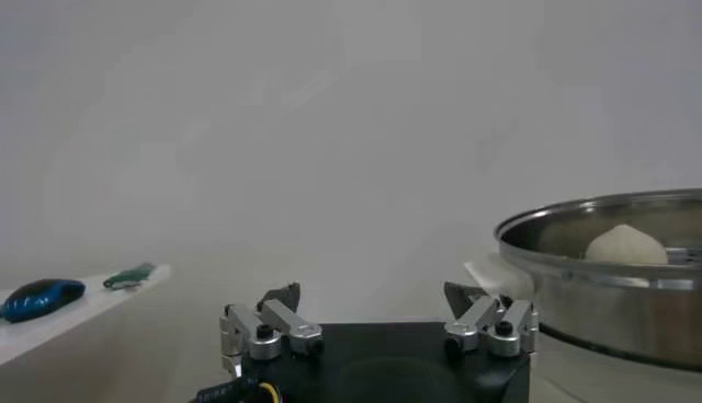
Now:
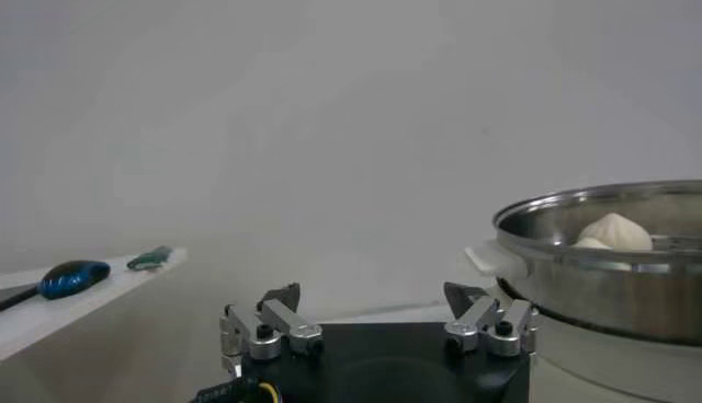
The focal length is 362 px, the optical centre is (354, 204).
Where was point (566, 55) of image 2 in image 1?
[566, 61]
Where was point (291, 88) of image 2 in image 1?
[282, 98]
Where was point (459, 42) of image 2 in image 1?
[454, 49]
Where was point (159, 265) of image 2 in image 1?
[138, 283]
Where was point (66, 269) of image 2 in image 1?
[32, 290]
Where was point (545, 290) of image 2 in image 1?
[552, 309]
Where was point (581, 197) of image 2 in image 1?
[589, 207]
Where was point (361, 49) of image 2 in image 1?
[354, 58]
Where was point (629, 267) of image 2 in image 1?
[646, 283]
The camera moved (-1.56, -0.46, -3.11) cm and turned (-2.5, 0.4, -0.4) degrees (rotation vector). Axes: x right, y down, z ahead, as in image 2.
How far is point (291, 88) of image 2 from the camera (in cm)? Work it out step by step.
Match in image 1: (282, 98)
Lens distortion: small
With the camera's turn undone = (282, 98) rotated by (2.5, -0.4, 0.4) degrees = (279, 80)
Disparity in x = 279 - 291 = -12 px
Pixels from centre = 279 - 354 = -75 px
Depth = (focal length * move right - pixels from centre * move ahead) / disparity = (362 * (-1.56) - (-75) * (-3.11)) / (-12) = (-564.72 - 233.25) / (-12) = -797.97 / (-12) = 66.5 cm
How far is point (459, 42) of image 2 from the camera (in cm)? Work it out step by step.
Match in image 1: (454, 49)
Lens distortion: small
With the camera's turn undone = (454, 49) rotated by (2.5, -0.4, 0.4) degrees = (454, 31)
Disparity in y = 31 - 42 = -11 px
Pixels from centre = 31 - 204 = -173 px
Depth = (focal length * move down - pixels from centre * move ahead) / disparity = (362 * (-0.46) - (-173) * (-3.11)) / (-11) = (-166.52 - 538.03) / (-11) = -704.55 / (-11) = 64.0 cm
